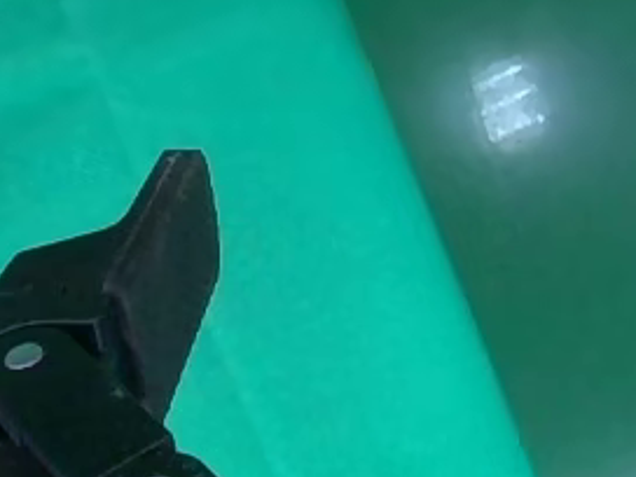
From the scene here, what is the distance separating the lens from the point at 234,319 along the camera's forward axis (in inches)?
15.63

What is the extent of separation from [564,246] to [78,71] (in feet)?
0.723

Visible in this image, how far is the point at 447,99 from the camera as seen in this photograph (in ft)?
1.416

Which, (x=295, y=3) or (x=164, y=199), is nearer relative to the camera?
(x=164, y=199)

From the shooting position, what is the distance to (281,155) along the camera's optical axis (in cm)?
40.6

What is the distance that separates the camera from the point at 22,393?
0.101m

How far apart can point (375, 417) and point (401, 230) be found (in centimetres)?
7.6

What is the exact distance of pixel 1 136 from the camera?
362mm

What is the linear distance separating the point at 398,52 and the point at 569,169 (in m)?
0.096

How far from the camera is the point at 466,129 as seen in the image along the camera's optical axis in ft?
1.429

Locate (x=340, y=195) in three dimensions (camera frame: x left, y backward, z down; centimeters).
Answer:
(-1.0, -41.6, -1.8)

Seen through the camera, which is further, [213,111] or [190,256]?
[213,111]

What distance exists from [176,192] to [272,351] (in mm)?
271

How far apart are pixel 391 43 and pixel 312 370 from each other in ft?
0.448

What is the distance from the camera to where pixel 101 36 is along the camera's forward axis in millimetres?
376

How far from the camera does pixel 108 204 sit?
378mm

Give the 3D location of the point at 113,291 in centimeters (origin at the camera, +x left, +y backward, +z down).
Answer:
(2.2, -11.7, 0.5)

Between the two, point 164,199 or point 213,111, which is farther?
point 213,111

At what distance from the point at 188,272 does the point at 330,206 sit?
27.7 centimetres

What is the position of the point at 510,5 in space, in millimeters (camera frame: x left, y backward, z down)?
(-85, -436, -102)

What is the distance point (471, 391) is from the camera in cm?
44.0
